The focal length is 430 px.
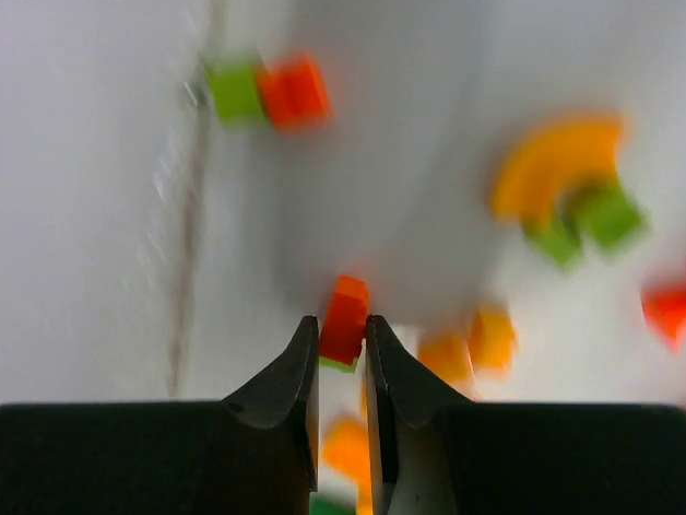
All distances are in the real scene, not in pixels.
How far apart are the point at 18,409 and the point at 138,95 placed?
121 millimetres

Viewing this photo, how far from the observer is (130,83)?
0.429 ft

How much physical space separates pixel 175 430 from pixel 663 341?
16.3cm

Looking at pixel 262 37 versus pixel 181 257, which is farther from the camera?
pixel 181 257

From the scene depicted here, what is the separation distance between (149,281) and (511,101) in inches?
5.27

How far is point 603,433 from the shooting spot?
0.032m

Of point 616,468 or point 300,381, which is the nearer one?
point 616,468

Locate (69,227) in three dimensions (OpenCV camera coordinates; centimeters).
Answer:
(-9.5, -1.0, 15.1)

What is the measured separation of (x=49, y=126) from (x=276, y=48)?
0.078 metres

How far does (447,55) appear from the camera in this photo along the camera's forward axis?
12.1cm

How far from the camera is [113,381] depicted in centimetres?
17.3

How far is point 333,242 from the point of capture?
145 millimetres

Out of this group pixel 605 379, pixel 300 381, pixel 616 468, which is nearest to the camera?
pixel 616 468

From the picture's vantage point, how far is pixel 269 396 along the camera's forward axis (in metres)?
0.080

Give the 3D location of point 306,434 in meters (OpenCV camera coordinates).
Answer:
(-0.006, 0.030, 0.074)

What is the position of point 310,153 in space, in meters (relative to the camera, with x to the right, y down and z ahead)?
(-0.010, -0.033, 0.136)

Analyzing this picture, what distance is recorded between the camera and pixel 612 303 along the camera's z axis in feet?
0.456

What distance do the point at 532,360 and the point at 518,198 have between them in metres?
0.061

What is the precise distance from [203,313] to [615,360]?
148 millimetres

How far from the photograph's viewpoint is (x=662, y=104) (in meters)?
0.118

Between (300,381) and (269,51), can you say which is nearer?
(300,381)

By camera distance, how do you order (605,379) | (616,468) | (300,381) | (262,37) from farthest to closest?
(605,379)
(262,37)
(300,381)
(616,468)

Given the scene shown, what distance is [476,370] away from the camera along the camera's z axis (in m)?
0.152
